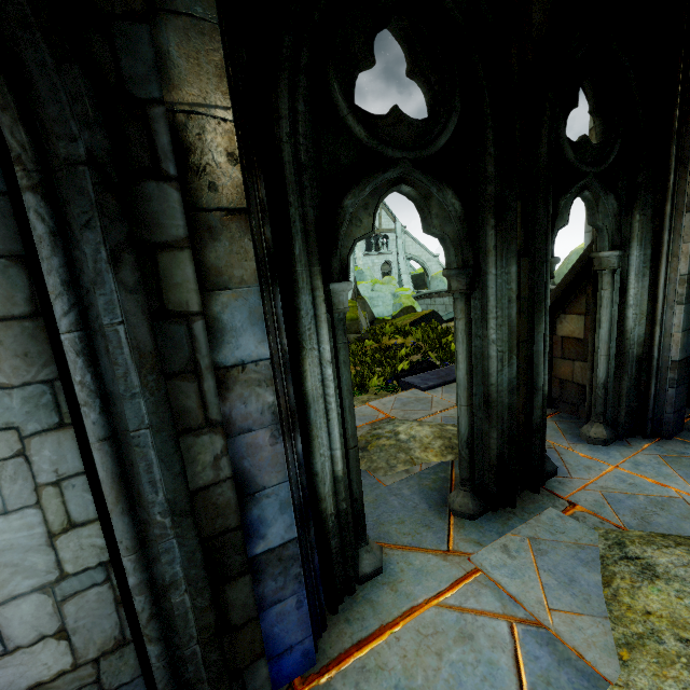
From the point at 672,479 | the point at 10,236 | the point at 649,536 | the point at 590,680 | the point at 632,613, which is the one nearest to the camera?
the point at 10,236

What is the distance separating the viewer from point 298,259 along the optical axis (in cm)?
194

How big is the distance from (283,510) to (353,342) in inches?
394

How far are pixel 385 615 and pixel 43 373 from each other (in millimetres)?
2437

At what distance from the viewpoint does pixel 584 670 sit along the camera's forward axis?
191 cm

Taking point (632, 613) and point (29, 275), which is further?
point (632, 613)

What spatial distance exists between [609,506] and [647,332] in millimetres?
2091

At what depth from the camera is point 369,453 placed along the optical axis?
4.27m

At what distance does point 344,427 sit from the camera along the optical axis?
7.93 ft

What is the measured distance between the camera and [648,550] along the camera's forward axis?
250cm

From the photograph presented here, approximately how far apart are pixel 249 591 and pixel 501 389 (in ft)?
7.72

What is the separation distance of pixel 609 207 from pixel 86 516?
16.0 feet

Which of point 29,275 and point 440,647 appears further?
point 440,647

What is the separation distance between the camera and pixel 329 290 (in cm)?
214

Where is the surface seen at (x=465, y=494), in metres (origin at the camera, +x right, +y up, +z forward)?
(1.10, -1.36, 3.15)

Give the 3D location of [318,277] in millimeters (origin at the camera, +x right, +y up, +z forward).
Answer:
(-155, 396, 2025)

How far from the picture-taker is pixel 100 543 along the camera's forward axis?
151 cm

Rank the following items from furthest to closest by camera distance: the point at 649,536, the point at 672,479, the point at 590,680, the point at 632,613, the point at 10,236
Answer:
1. the point at 672,479
2. the point at 649,536
3. the point at 632,613
4. the point at 590,680
5. the point at 10,236

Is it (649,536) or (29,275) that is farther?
(649,536)

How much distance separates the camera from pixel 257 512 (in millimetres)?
1752

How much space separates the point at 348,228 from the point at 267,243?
0.68 metres

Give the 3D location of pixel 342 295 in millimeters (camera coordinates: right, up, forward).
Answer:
(-17, 315, 2215)

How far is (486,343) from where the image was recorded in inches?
114
